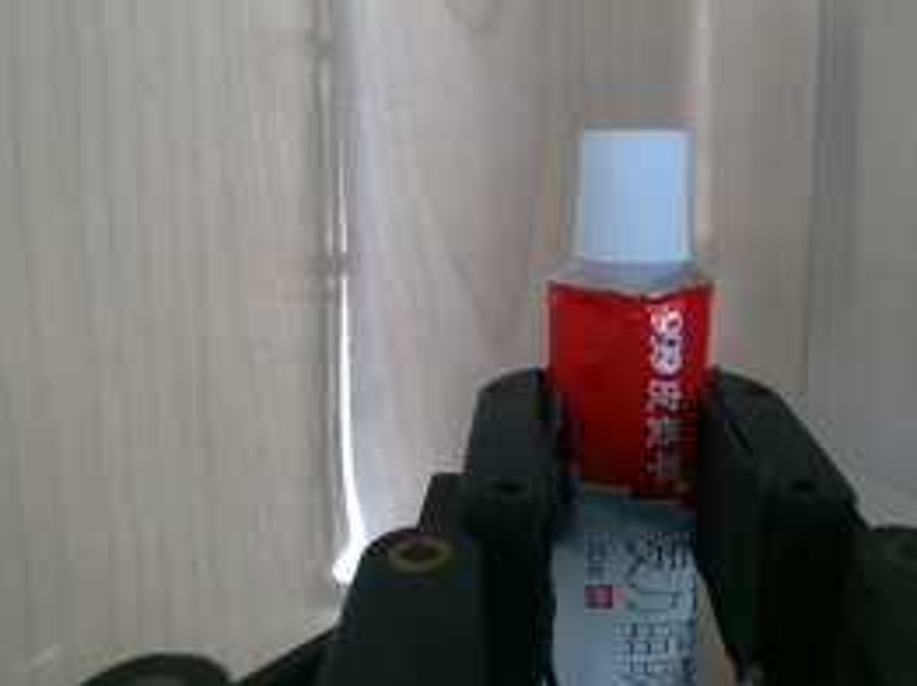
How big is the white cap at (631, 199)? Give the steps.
Actual size ~ 1.6 cm
Endpoints: (631, 131), (631, 264)
Apparent size = 264 - 131 = 133 px
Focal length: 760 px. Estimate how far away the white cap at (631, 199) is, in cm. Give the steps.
Distance = focal length * actual size / apparent size = 760 * 1.6 / 133 = 9.1 cm
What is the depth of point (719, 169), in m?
0.145
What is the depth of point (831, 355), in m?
0.152
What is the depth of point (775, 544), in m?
0.076
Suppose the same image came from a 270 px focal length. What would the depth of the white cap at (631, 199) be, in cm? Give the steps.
Distance = focal length * actual size / apparent size = 270 * 1.6 / 133 = 3.2 cm
